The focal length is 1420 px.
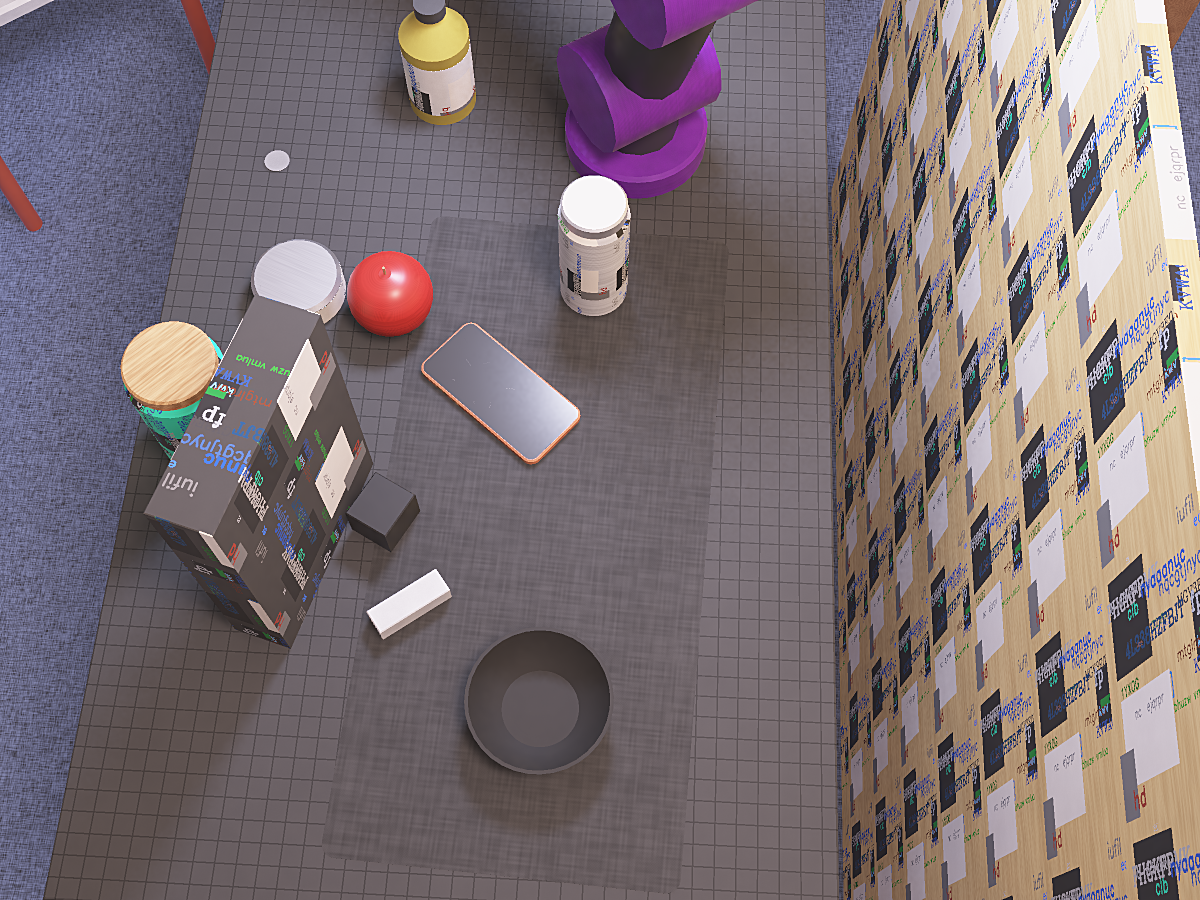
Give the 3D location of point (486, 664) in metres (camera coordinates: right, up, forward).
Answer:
(-0.095, -0.179, 1.185)

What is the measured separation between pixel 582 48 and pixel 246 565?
566 mm

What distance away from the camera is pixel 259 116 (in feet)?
4.736

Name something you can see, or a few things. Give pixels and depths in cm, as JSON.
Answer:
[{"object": "coin", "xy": [277, 161], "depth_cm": 141.9}]

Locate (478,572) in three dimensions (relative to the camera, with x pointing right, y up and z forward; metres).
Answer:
(-0.107, -0.108, 1.248)

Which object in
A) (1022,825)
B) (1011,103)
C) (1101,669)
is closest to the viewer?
(1101,669)

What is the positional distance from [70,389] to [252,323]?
1354 millimetres

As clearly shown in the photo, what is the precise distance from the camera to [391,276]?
1.284 metres

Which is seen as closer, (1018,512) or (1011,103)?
(1018,512)

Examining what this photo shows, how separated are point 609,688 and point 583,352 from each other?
33.4cm

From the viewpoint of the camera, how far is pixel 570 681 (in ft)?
3.948

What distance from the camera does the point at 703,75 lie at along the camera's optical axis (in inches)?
51.47

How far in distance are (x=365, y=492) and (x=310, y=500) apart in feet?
0.306

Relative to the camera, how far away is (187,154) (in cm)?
243.4

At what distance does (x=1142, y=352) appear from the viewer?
3.029 feet

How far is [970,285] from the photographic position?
55.01 inches

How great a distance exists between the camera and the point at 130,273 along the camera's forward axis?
2.338 meters

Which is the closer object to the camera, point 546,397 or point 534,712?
point 534,712
